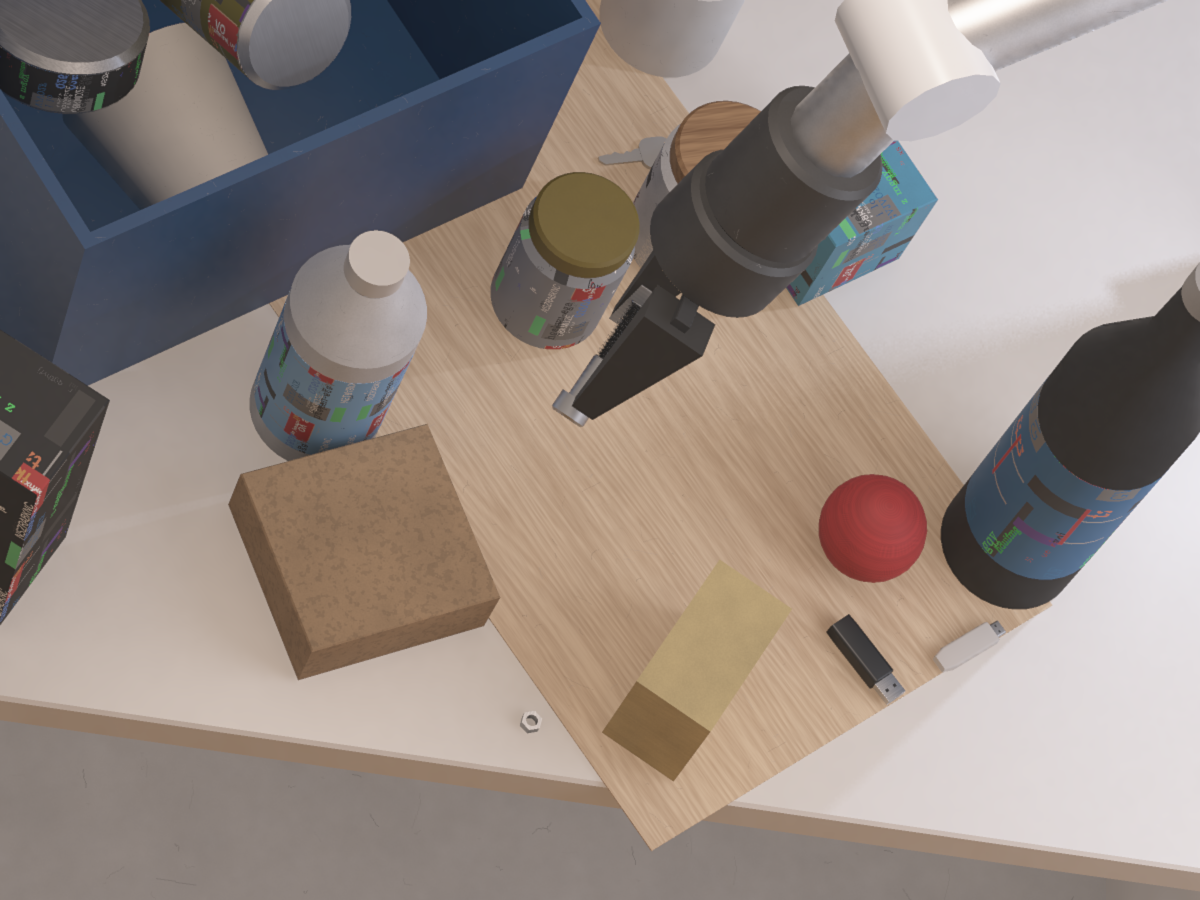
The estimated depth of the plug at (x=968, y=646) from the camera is 209 cm.
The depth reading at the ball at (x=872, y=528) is 205 cm.
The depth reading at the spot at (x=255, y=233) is 198 cm.
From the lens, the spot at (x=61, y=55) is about 195 cm away.
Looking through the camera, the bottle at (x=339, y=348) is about 194 cm away.
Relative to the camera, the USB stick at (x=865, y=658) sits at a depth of 206 cm.
